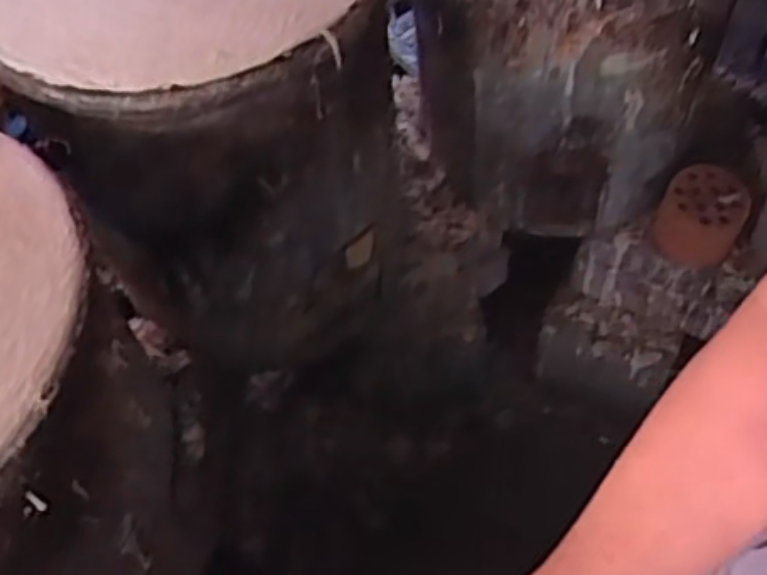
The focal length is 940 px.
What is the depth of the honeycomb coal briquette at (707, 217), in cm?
117.3
